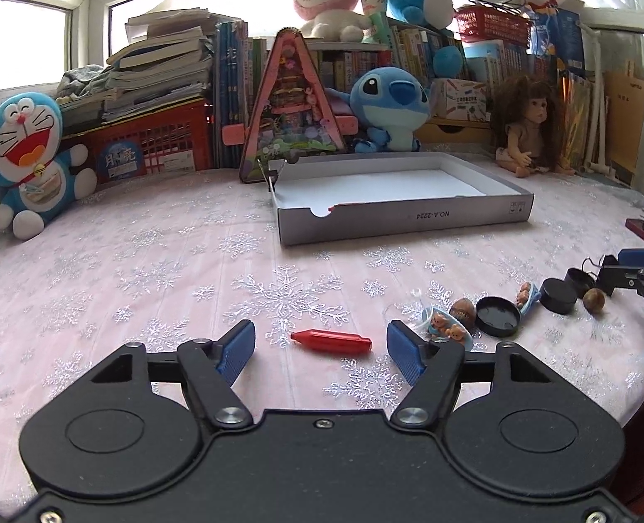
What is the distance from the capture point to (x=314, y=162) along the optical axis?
0.469 m

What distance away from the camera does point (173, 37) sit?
394 mm

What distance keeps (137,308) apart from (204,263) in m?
0.074

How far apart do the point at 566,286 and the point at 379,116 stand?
1.320ft

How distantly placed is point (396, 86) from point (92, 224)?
518mm

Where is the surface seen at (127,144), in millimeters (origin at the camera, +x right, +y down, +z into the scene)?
(-375, -222, 482)

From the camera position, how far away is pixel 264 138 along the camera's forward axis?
466mm

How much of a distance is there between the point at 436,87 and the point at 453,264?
1.604ft

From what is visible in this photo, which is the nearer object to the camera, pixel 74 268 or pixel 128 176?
pixel 74 268

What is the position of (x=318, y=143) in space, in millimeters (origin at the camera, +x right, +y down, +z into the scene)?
(-7, -192, 484)

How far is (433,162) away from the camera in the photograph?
50.1 cm

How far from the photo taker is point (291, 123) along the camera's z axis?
18.41 inches

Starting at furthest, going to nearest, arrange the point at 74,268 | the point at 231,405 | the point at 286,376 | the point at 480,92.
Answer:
the point at 480,92
the point at 74,268
the point at 286,376
the point at 231,405

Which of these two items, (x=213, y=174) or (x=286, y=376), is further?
(x=213, y=174)

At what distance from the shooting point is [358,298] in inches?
8.47

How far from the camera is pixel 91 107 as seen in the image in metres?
0.402

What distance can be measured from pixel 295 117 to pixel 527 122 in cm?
50.2

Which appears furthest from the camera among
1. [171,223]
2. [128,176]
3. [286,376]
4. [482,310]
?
[128,176]

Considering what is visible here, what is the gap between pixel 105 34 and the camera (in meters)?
0.512

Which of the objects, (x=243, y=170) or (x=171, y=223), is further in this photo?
(x=243, y=170)

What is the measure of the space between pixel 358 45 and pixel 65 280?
63.2 centimetres

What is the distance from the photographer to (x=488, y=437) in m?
0.049

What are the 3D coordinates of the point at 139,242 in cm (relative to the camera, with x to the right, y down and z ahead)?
(-19.8, -1.9, 29.5)
